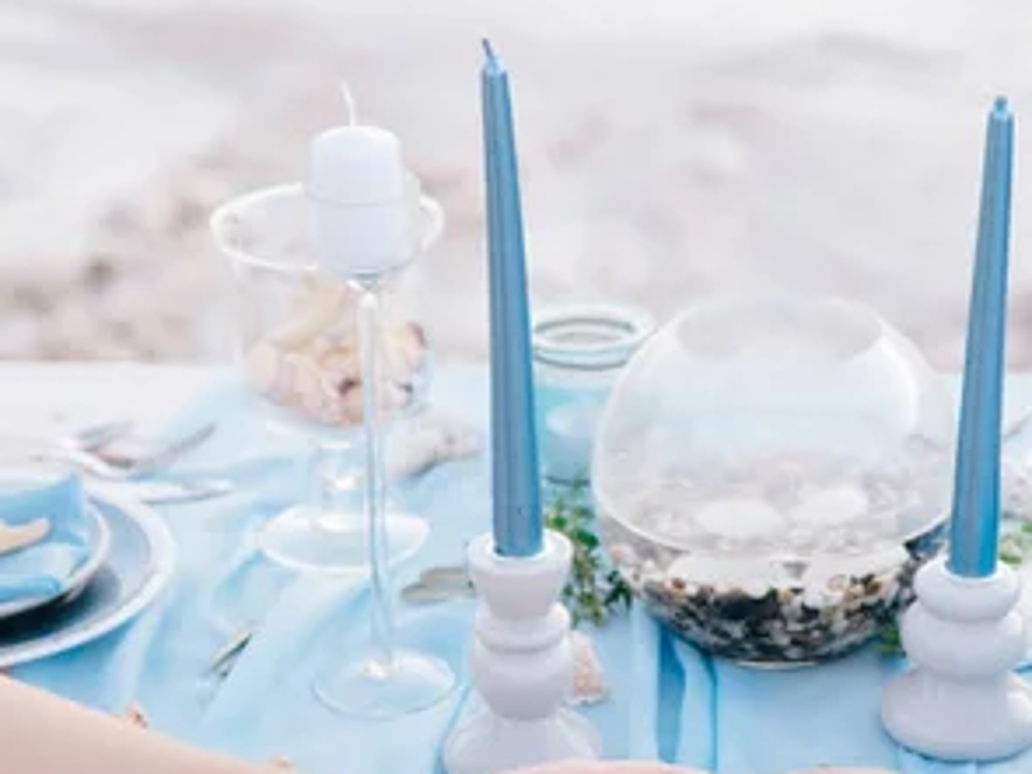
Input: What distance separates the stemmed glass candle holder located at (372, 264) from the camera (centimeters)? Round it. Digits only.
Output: 196
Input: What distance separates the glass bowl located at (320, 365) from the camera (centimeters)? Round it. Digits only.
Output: 214
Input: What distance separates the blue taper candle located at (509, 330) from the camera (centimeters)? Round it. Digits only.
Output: 183
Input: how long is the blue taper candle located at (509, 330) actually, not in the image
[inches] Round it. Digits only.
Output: 10
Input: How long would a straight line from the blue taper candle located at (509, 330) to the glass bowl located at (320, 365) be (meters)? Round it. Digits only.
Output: 0.33
